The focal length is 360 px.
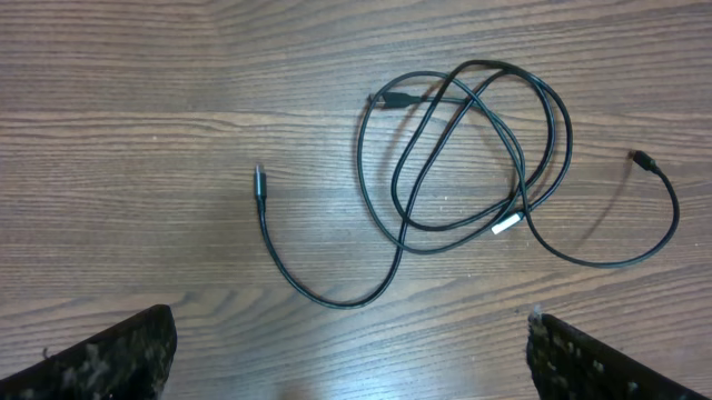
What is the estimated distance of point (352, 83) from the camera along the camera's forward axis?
340 millimetres

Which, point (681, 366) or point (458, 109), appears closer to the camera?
point (458, 109)

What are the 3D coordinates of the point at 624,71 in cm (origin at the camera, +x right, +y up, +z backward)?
(28.0, 13.5, -37.4)

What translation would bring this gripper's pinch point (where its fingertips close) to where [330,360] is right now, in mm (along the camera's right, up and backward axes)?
(-24, -118, -246)

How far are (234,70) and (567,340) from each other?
330mm

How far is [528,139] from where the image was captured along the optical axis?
362 millimetres

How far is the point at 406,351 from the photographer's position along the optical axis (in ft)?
1.15

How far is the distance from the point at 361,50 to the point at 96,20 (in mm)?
234

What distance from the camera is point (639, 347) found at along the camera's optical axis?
38.0 centimetres

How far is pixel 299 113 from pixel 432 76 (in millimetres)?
133

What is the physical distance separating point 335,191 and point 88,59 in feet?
0.80

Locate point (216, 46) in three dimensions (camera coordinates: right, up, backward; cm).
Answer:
(-12.7, 14.0, -32.5)

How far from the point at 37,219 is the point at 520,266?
44.7 centimetres

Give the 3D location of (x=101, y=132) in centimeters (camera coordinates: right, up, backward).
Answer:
(-22.4, 6.0, -31.5)

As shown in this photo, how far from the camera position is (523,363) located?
364 mm

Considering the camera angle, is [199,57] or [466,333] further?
[466,333]

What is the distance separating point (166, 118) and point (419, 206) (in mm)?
245

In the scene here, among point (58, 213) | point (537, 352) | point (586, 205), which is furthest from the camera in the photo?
point (586, 205)

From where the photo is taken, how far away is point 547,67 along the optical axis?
364 millimetres

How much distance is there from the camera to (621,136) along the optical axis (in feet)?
1.23

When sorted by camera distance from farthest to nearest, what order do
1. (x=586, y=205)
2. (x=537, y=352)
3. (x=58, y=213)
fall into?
(x=586, y=205), (x=58, y=213), (x=537, y=352)

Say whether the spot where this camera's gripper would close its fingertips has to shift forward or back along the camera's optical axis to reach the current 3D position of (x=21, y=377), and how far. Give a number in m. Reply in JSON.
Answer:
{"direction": "back", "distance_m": 0.037}

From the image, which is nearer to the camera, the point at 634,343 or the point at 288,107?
the point at 288,107

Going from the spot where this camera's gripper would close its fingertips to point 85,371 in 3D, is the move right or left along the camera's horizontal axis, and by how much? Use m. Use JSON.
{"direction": "left", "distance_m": 0.048}

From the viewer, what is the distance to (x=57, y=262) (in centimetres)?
31.2

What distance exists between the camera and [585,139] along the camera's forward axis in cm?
37.0

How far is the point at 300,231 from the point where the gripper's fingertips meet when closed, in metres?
0.25
